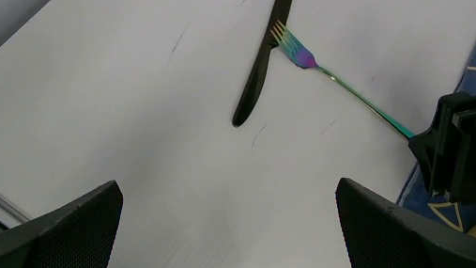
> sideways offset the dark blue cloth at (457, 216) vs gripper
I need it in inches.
For the dark blue cloth at (457, 216): 9.3 in right.
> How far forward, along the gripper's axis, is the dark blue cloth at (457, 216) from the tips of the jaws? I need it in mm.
Approx. 101 mm.
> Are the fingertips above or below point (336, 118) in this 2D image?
In the 2D image, the fingertips are below point (336, 118).
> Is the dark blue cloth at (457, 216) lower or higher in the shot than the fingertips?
The dark blue cloth at (457, 216) is lower in the shot.
